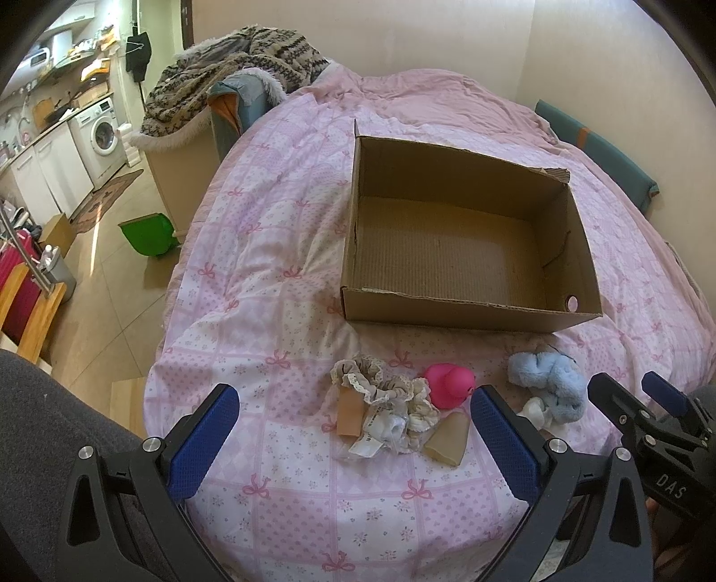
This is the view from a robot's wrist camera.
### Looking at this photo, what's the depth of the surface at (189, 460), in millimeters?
About 64 millimeters

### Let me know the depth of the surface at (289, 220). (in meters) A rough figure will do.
About 0.37 meters

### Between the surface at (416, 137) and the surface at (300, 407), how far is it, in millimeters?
About 783 millimeters

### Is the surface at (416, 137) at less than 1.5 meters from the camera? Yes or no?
Yes

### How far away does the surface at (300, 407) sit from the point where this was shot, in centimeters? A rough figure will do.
About 24 centimeters

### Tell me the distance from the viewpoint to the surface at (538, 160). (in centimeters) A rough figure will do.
About 72 centimeters

